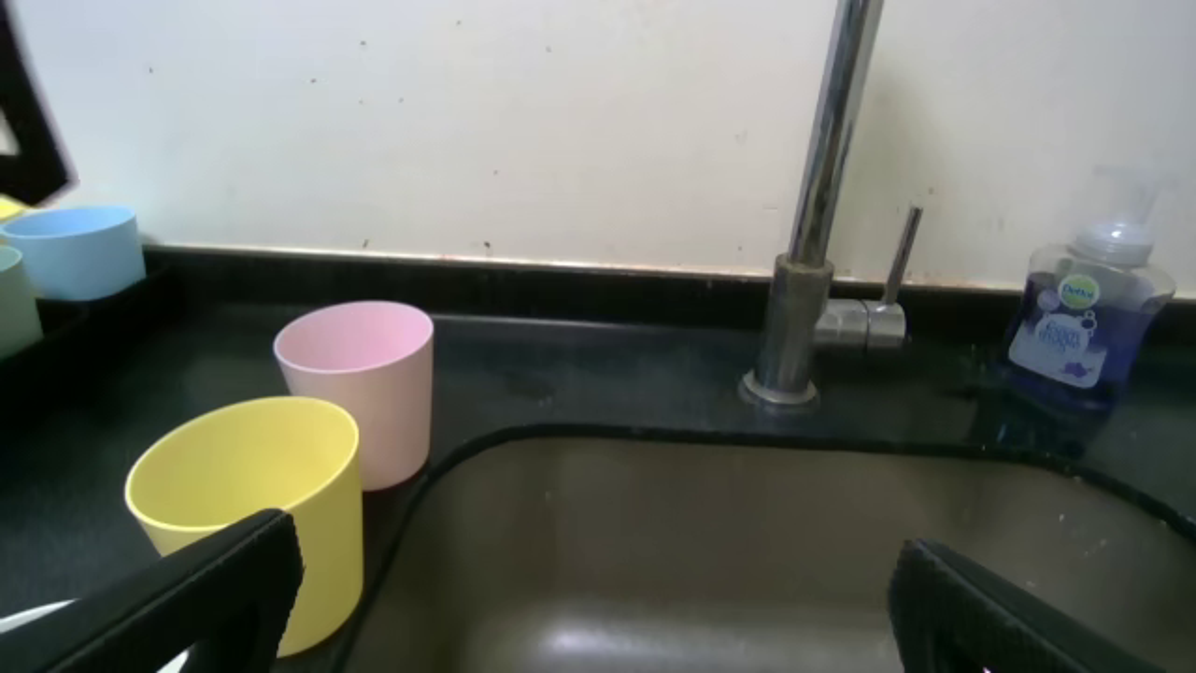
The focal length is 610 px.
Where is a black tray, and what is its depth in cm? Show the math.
Position in the image: (94, 329)
Edges: (50, 301), (105, 369)
Apparent span = sqrt((105 - 50)^2 + (369 - 301)^2) = 87 px
Physical span ≈ 5.9 cm
Distance = focal length * physical span / apparent span = 610 * 5.9 / 87 = 41.4 cm
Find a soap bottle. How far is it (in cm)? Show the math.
Position in the image: (1097, 292)
Edges: (1038, 398), (1148, 186)
Apparent span = sqrt((1148 - 1038)^2 + (398 - 186)^2) = 239 px
Physical span ≈ 14.5 cm
Distance = focal length * physical span / apparent span = 610 * 14.5 / 239 = 37.0 cm
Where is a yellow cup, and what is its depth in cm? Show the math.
Position in the image: (264, 455)
Edges: (186, 424), (361, 575)
Apparent span = sqrt((361 - 186)^2 + (575 - 424)^2) = 231 px
Physical span ≈ 8.8 cm
Distance = focal length * physical span / apparent span = 610 * 8.8 / 231 = 23.2 cm
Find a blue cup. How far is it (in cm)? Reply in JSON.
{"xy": [77, 243], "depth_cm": 40.9}
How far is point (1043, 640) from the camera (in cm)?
6.6
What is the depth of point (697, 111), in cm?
43.4
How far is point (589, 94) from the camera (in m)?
0.43
